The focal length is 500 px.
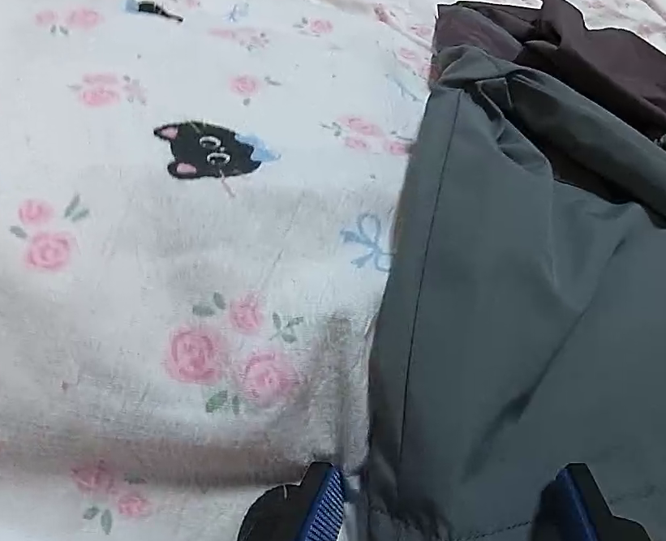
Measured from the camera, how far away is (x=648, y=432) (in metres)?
0.109

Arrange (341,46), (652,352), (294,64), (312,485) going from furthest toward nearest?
(341,46) → (294,64) → (652,352) → (312,485)

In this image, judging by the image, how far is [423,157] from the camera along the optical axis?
134mm

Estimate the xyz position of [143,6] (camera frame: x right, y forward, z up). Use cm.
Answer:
(-9.2, 19.5, 12.1)

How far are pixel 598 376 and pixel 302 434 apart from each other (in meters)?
0.076

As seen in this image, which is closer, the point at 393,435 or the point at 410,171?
the point at 393,435

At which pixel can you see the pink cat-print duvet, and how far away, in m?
[76,248], 0.099 m

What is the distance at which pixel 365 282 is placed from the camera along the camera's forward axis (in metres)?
0.112

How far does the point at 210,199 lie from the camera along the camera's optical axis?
0.114 metres

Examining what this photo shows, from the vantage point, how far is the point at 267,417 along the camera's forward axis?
9.6cm

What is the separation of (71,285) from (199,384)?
35 millimetres

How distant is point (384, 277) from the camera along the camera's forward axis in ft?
0.375

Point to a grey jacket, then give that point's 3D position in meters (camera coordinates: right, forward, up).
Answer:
(563, 370), at (0.056, 0.110, -0.024)

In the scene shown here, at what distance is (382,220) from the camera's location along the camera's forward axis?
12.5cm

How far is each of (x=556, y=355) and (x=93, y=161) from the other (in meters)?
0.125

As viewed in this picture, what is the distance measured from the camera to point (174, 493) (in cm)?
8.8

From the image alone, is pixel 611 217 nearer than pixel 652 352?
No

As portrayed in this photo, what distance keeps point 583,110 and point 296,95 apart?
10.0cm

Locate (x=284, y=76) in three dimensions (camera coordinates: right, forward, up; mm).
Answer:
(-20, 169, 69)
